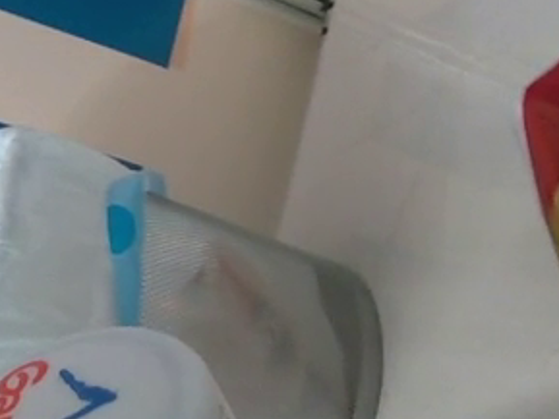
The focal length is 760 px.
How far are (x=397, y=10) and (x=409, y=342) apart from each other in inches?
11.91

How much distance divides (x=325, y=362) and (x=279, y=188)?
34.9 centimetres

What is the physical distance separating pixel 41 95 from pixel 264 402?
411mm

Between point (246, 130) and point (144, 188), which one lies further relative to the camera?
point (246, 130)

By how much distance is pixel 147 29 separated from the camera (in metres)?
0.796

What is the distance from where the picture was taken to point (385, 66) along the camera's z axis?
2.183 ft

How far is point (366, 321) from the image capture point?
1.799 feet

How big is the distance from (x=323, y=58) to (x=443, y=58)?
0.211 meters

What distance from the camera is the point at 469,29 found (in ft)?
1.877

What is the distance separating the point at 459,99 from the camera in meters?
0.558

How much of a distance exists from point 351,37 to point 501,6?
0.212 meters

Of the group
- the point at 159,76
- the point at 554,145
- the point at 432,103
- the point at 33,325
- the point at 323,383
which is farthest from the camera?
the point at 159,76

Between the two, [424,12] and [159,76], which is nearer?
[424,12]

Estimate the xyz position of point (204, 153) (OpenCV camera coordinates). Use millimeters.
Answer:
(-82, -59, 813)

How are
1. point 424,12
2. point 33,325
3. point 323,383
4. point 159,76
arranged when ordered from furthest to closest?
point 159,76
point 424,12
point 323,383
point 33,325

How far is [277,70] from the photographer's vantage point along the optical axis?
2.823 ft

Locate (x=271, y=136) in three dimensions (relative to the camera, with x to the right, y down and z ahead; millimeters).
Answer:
(-11, -80, 850)

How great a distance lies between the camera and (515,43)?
0.521 metres

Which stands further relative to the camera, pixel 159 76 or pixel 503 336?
pixel 159 76

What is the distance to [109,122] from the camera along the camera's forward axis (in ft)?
2.523

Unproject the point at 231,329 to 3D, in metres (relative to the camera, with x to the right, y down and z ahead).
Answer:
(-0.031, 0.077, 0.484)

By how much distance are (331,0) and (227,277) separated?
1.484 ft

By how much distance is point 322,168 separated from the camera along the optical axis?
0.714 m
